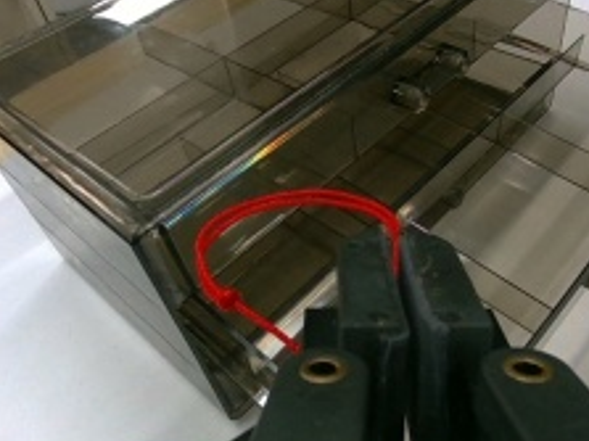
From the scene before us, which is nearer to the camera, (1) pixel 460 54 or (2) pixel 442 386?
(2) pixel 442 386

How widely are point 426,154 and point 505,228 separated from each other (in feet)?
0.19

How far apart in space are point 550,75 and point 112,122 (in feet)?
0.65

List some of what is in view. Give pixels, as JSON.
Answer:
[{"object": "red cable tie", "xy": [281, 202]}]

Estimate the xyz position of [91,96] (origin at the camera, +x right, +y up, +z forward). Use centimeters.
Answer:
(-7.2, 4.4, 21.4)

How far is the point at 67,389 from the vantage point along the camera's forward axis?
242 millimetres

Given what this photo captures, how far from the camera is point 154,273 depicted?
0.15 m

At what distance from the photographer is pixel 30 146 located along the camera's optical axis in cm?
18.0

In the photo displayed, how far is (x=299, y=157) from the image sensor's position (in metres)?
0.18

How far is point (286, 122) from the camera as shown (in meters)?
0.17

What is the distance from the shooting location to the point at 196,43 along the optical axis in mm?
241

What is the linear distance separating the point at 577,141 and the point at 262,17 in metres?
0.17

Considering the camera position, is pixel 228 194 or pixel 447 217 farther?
pixel 447 217

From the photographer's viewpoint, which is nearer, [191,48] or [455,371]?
[455,371]

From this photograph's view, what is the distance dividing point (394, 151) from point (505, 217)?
0.222 ft

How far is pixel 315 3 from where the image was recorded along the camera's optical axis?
258mm

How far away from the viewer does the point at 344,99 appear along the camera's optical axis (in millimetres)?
181

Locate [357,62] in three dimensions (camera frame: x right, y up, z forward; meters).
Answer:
(0.021, 0.051, 0.184)
